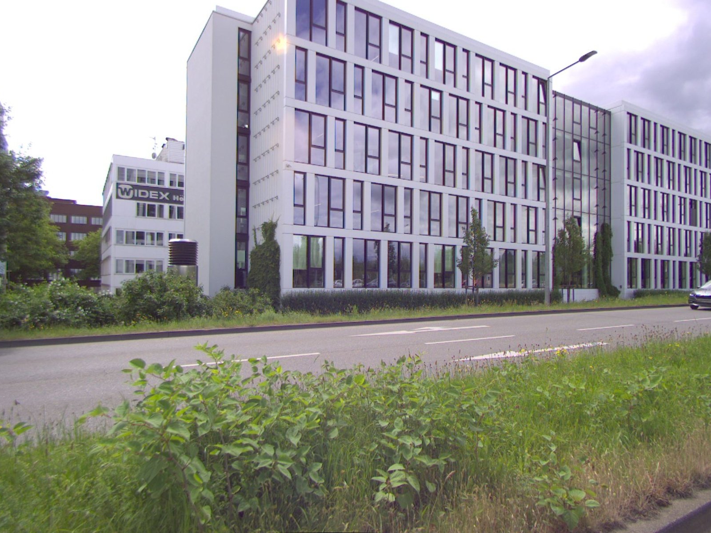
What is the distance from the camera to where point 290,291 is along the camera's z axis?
2398cm

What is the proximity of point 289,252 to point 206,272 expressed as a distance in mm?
6951

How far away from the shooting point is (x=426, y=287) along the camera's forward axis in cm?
3055

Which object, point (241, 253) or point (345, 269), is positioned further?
point (241, 253)

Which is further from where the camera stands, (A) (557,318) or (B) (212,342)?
(A) (557,318)

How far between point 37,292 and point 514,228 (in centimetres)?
3216

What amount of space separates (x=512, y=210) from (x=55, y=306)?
32.1 metres

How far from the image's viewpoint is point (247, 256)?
2956 cm

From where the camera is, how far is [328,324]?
12.4m

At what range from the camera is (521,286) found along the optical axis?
36.2 metres

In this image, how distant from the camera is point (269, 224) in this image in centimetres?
2594

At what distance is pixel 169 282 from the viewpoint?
17.0 m

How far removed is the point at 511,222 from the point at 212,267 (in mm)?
23571

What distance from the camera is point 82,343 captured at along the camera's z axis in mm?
8752

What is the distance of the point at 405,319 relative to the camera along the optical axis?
14.0 meters

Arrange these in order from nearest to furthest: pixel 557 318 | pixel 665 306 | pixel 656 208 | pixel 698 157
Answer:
1. pixel 557 318
2. pixel 665 306
3. pixel 656 208
4. pixel 698 157

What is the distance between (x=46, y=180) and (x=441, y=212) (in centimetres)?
2508

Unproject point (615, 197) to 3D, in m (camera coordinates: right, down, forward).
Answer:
(25.94, -6.66, 45.32)

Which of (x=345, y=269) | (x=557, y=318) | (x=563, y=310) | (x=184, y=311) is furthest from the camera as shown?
(x=345, y=269)

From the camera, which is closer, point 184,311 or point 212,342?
point 212,342

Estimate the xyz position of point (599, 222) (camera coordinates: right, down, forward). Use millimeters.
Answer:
(24379, -4266, 45292)

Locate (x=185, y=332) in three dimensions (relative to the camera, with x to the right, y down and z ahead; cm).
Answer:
(-406, 152, 1025)

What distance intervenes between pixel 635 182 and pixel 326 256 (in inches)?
1474
